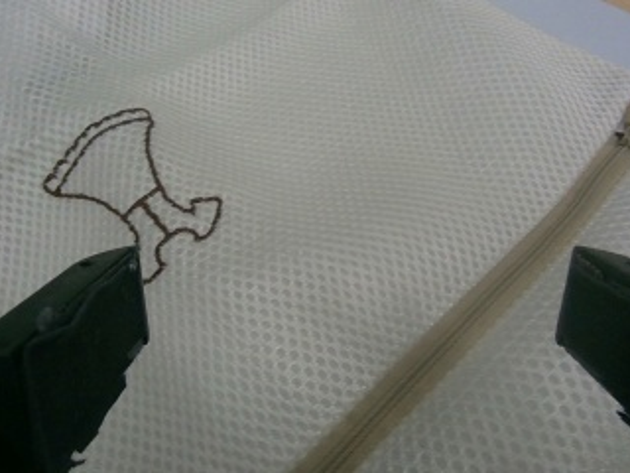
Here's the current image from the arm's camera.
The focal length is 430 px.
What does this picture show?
A close-up of white mesh fabric with a brown stitched outline and a beige zipper, with dark gripper fingers at the left and right edges.

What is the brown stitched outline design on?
The brown stitched outline is on the white mesh fabric.

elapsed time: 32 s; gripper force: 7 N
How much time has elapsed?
32 s

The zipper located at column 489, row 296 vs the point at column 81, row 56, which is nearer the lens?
zipper located at column 489, row 296

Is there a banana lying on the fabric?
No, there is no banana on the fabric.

